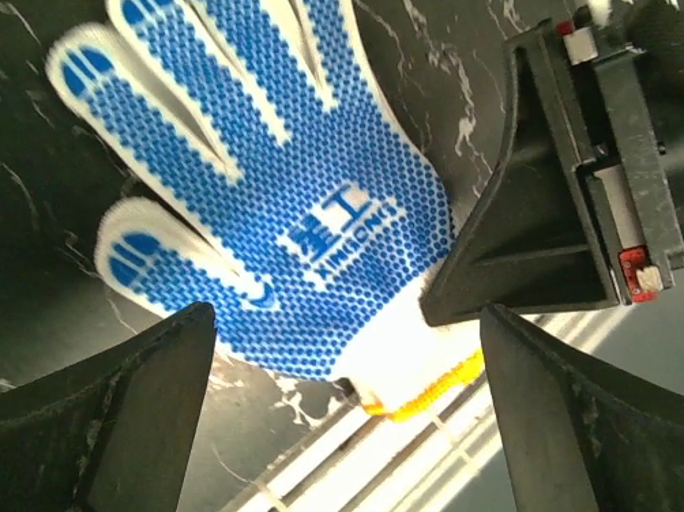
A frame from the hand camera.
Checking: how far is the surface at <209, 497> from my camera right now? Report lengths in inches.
Its depth is about 9.8 in.

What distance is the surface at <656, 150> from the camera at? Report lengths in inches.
Around 6.3 in.

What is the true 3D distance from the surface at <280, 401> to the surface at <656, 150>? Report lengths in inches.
Approximately 7.5 in.

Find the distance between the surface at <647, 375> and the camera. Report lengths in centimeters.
37.7 cm from the camera.

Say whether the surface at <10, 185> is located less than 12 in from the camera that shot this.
Yes.

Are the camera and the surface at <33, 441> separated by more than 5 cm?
Yes.

